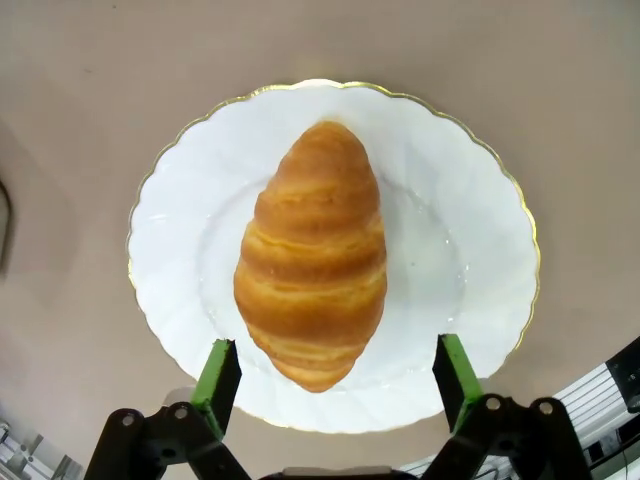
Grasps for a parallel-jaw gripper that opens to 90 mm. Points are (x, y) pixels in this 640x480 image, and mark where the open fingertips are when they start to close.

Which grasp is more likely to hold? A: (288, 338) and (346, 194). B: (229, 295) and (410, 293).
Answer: B

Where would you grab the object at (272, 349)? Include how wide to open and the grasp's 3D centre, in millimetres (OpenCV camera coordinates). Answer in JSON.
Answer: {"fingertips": [[225, 282], [411, 277]], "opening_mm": 88, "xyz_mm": [-3, 15, 164]}

